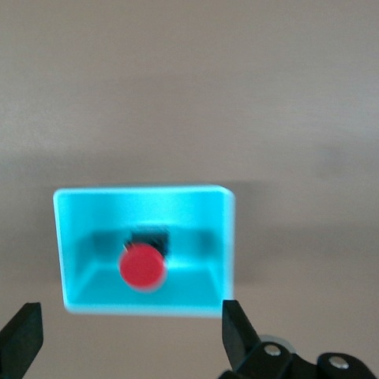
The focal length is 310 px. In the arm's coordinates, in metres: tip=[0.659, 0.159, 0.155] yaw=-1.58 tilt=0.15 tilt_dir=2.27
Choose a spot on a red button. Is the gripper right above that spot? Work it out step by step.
Red button: pixel (143, 266)
Where the gripper would land: (152, 252)
Offset right in the image ~ -0.007 m
Offset up in the image ~ -0.011 m
Image right, in the arm's axes = (cos(yaw), sin(yaw)) = (cos(-1.58), sin(-1.58)) = (-0.009, -1.000)
Image up, in the arm's axes = (-sin(yaw), cos(yaw)) = (1.000, -0.009)
Move = offset right * image right + offset up * image up = -0.007 * (-0.009, -1.000) + (-0.011) * (1.000, -0.009) = (-0.011, 0.007) m
Target = tip + move = (0.659, 0.159) + (-0.011, 0.007) = (0.648, 0.166) m
Length of the move = sqrt((-0.011)**2 + 0.007**2) = 0.013 m
Lined up (within 0.02 m)? 0.013 < 0.02, so yes
